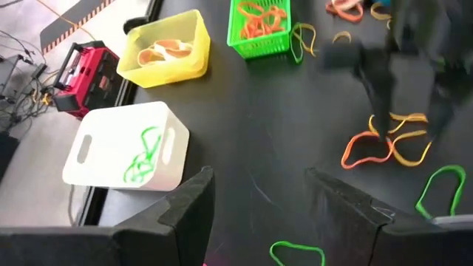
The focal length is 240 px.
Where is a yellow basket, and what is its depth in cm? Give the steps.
Pixel: (181, 26)
Opposite edges: (118, 67), (209, 39)
Apparent span = √((209 − 118)² + (67 − 39)²) = 95 px
True span ≈ 20.3 cm
Depth = focal length × true span / apparent span = 240 × 20.3 / 95 = 51.3 cm
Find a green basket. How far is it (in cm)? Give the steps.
Pixel: (268, 44)
Opposite edges: (228, 29), (290, 29)
Apparent span = 290 − 228 = 62 px
True span ≈ 11.7 cm
Depth = focal length × true span / apparent span = 240 × 11.7 / 62 = 45.3 cm
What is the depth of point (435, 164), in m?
0.295
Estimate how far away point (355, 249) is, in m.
0.067
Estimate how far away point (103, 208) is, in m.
0.453
